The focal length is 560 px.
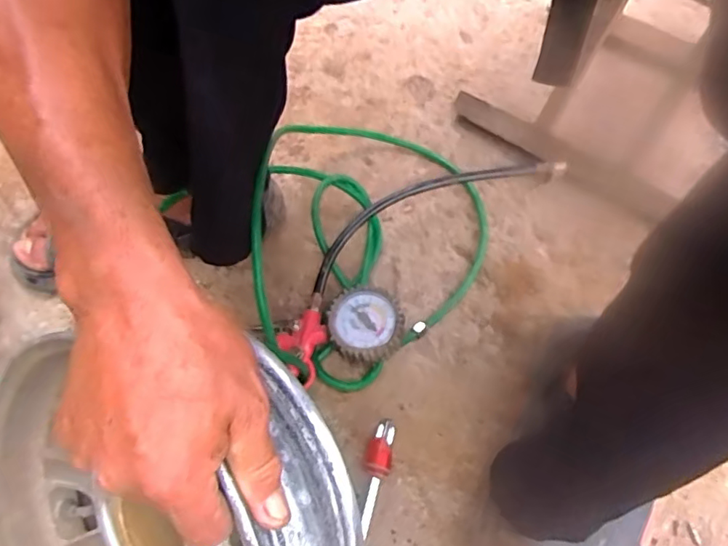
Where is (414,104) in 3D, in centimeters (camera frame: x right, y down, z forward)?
(6.4, -21.7, 73.1)

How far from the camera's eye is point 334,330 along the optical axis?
0.522 metres

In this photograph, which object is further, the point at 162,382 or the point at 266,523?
the point at 266,523

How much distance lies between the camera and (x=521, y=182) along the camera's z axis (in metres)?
0.658

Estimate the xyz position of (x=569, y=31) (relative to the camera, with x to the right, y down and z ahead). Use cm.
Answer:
(15.1, -17.7, 42.2)

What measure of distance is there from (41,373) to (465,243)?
0.438 m

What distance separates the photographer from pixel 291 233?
0.634m

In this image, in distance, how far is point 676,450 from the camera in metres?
0.268

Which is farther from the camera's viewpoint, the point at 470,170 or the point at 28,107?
the point at 470,170

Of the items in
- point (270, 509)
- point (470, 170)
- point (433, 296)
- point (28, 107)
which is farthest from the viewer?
point (470, 170)

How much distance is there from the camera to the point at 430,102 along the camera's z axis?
0.732 metres

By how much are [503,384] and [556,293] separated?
0.118 metres

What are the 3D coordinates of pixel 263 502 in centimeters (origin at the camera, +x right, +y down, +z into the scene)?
(-4.8, 11.0, 26.6)

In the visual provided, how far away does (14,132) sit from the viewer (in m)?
0.235

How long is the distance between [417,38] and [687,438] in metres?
0.675

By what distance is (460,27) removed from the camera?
812 millimetres

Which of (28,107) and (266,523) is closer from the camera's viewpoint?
(28,107)

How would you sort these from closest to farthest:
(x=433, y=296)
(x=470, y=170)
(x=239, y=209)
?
(x=239, y=209) < (x=433, y=296) < (x=470, y=170)

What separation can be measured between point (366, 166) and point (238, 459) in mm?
482

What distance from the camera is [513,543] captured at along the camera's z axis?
0.435 m

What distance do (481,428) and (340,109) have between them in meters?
0.434

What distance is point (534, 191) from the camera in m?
0.650

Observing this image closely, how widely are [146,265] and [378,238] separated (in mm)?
390
